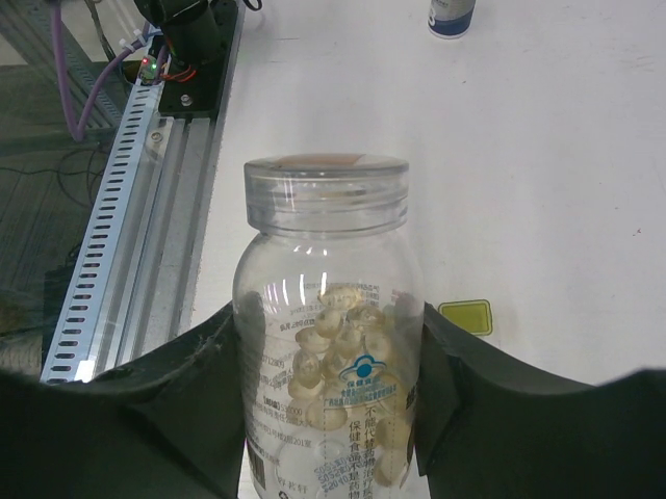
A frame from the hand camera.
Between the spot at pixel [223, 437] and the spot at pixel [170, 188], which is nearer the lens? the spot at pixel [223, 437]
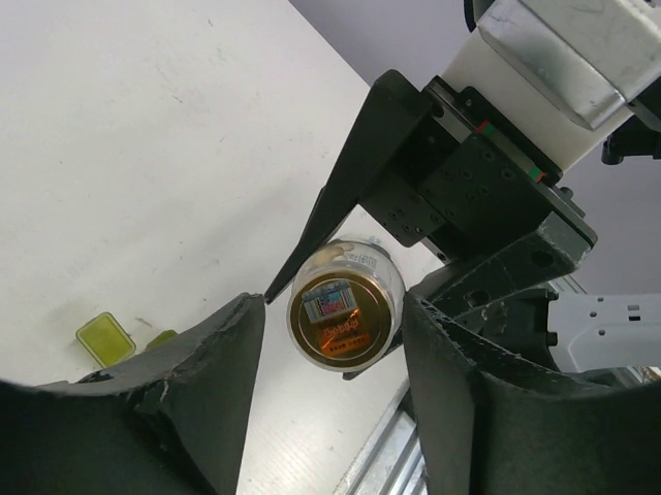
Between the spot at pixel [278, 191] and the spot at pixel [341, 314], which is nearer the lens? the spot at pixel [341, 314]
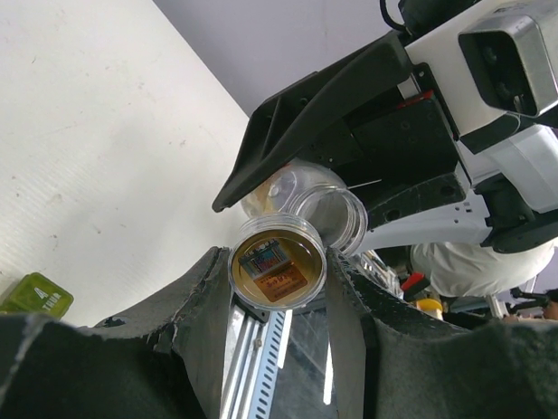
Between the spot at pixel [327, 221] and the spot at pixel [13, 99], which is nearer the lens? the spot at pixel [327, 221]
